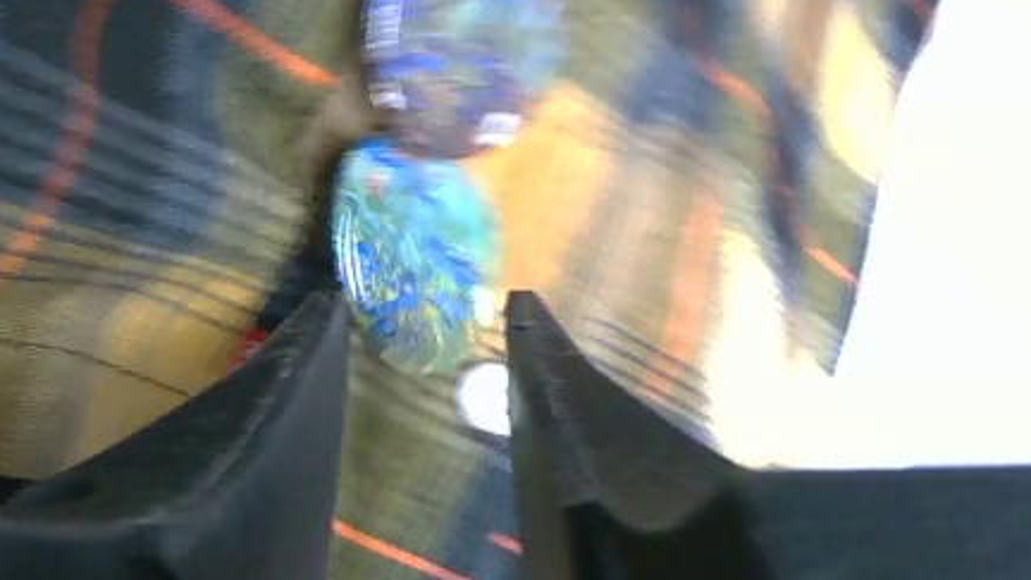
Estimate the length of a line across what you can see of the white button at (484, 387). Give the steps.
Actual span ~ 1.2 cm
Edges: (484, 363), (484, 430)
Span in pixels = 430 - 363 = 67 px
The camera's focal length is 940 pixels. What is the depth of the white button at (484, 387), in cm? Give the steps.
Distance from the camera = focal length * actual span / span in pixels = 940 * 1.2 / 67 = 16.8 cm
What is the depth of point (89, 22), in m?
0.128
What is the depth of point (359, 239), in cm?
15.0
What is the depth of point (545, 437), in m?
0.089
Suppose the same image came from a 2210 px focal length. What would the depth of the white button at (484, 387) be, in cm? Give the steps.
Distance from the camera = focal length * actual span / span in pixels = 2210 * 1.2 / 67 = 39.6 cm
